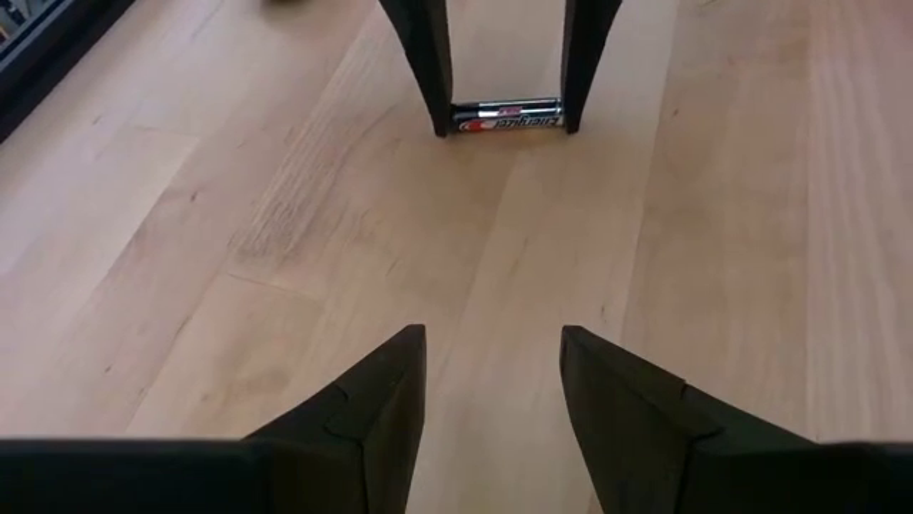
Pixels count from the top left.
[request] What's the distance between the gripper's fingertips and the small battery, in centimetres? Use a full sentence.
[reply] The small battery lies roughly 10.0 cm from the fingertips.
